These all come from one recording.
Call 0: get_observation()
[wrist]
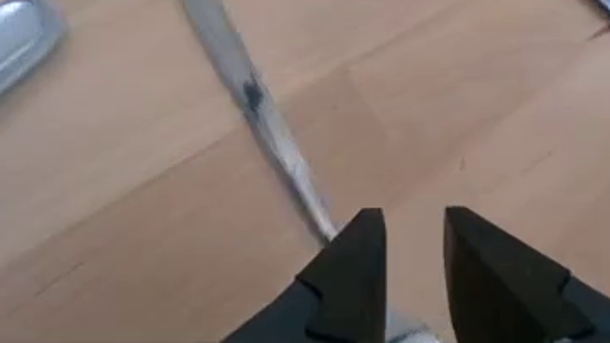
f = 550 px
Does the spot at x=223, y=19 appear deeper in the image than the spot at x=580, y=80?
No.
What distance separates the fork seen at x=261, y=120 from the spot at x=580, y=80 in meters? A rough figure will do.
0.14 metres.
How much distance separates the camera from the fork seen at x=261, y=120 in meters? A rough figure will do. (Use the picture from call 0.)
0.17 metres.
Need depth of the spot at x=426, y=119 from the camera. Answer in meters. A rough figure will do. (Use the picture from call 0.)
0.19 metres.
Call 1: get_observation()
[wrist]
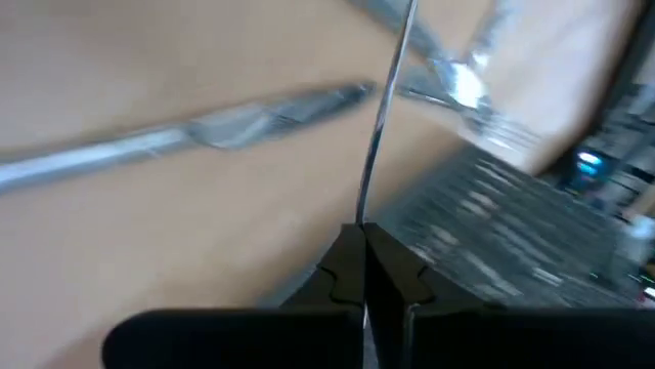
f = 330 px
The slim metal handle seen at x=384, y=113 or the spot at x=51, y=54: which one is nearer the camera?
The spot at x=51, y=54.
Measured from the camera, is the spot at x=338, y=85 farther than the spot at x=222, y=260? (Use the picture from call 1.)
No.
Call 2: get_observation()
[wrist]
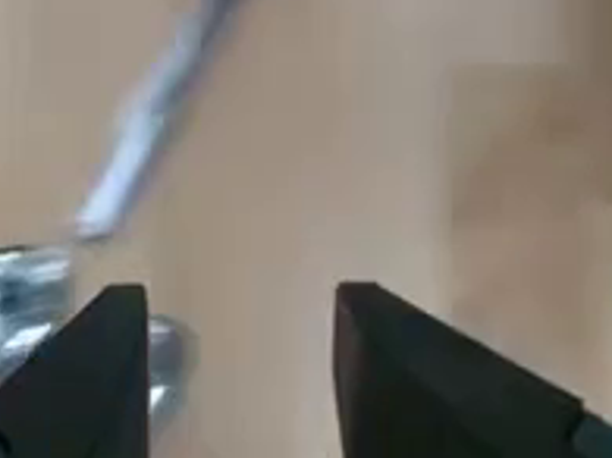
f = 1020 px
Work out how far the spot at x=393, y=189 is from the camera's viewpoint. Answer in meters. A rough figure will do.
0.34 metres.
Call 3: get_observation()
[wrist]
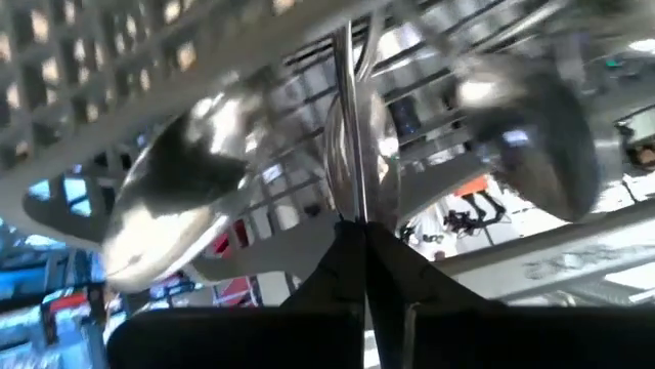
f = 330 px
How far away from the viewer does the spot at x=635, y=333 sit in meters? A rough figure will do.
0.03 metres.
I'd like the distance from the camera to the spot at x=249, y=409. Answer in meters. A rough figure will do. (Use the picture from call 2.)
0.31 metres.
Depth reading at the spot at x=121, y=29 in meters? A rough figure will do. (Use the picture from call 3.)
0.08 metres.
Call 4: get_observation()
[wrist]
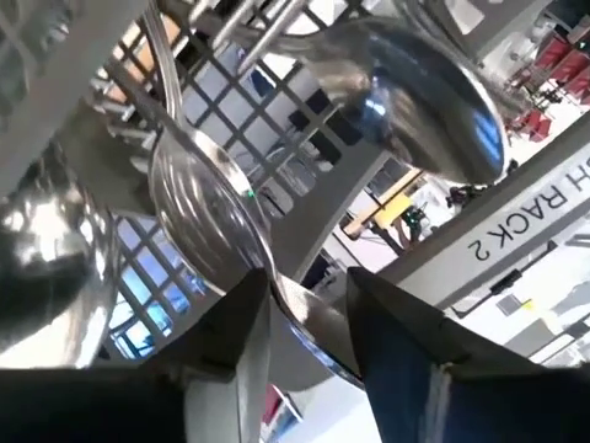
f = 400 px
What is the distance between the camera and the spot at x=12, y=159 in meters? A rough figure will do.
0.07 metres.
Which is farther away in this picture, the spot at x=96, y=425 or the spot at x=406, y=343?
The spot at x=406, y=343.
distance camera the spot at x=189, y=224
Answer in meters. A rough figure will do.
0.12 metres.
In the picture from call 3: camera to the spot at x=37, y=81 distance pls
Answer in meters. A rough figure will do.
0.08 metres.
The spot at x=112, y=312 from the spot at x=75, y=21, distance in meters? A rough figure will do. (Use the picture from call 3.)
2.12 metres.
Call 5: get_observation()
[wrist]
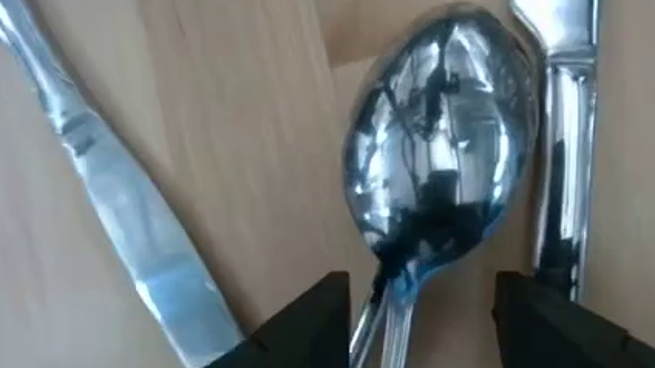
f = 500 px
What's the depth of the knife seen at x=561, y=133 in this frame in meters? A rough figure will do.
0.10 metres.
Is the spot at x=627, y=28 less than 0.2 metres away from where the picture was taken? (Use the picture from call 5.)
Yes.
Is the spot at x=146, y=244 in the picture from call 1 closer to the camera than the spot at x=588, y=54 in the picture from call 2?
Yes.
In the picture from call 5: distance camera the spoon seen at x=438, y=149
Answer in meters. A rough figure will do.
0.09 metres.
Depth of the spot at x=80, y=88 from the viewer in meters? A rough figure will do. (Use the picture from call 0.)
0.16 metres.
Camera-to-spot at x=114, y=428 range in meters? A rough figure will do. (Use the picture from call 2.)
0.08 metres.
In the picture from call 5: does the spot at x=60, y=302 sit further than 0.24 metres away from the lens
No.
